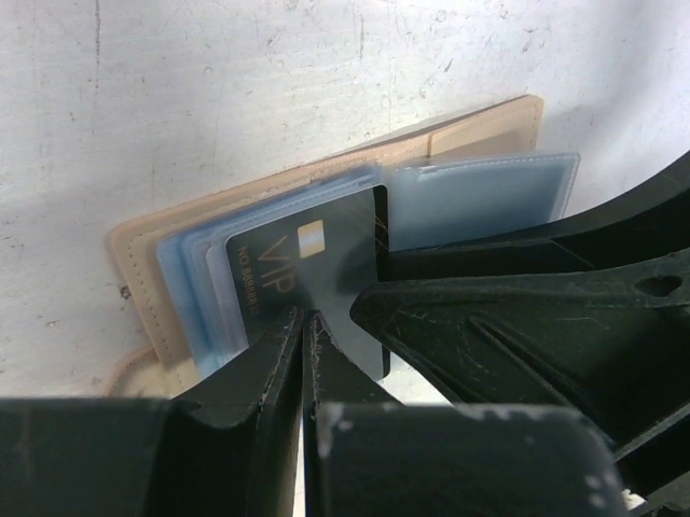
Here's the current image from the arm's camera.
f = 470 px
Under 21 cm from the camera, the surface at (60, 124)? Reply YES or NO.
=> YES
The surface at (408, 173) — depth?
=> Around 15.4 cm
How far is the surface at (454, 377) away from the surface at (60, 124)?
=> Around 12.6 cm
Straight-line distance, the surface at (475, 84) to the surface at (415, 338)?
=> Around 9.0 cm
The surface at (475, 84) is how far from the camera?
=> Around 16.3 cm
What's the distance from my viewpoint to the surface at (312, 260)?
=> Around 14.8 cm
